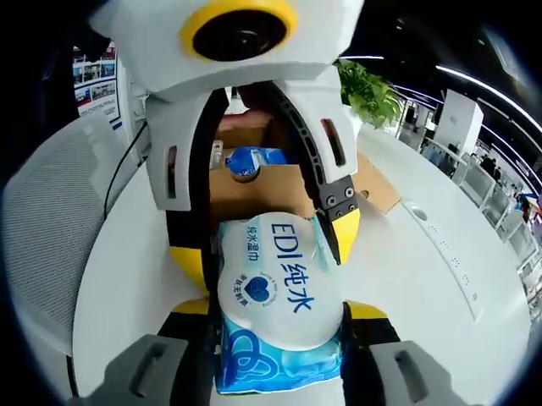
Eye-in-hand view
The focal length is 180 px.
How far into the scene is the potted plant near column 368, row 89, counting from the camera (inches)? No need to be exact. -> About 16 inches
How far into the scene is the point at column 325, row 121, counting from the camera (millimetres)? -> About 79 millimetres
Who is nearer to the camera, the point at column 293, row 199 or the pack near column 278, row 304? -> The pack near column 278, row 304
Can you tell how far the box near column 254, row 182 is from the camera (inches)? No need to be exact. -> About 6 inches
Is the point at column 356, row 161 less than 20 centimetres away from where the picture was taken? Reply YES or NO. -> YES
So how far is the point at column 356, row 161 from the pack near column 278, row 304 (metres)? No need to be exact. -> About 0.09 metres
